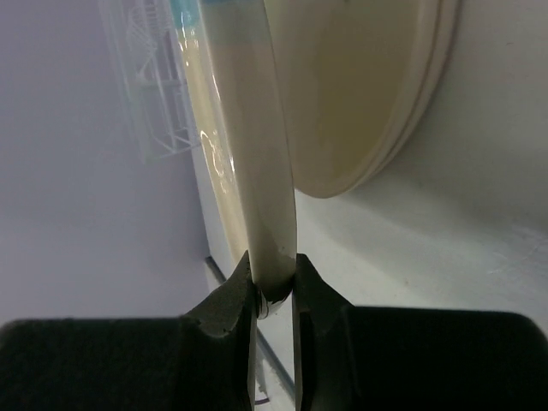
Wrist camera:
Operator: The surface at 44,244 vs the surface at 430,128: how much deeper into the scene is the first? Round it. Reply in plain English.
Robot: The depth gap between the surface at 430,128 and the farther surface at 44,244 is 0.56 metres.
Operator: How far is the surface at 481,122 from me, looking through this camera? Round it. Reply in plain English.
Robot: The image puts the surface at 481,122 at a depth of 0.14 metres.
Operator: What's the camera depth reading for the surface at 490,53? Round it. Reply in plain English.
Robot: The distance between the lens and the surface at 490,53 is 0.13 metres.
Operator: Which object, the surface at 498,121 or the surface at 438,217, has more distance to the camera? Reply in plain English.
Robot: Of the surface at 498,121 and the surface at 438,217, the more remote from the camera is the surface at 438,217.
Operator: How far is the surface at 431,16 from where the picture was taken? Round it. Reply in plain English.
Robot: Measured from the camera, the surface at 431,16 is 0.14 metres away.
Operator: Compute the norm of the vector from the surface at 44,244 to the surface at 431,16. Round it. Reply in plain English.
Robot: The surface at 44,244 and the surface at 431,16 sit about 0.83 metres from each other.
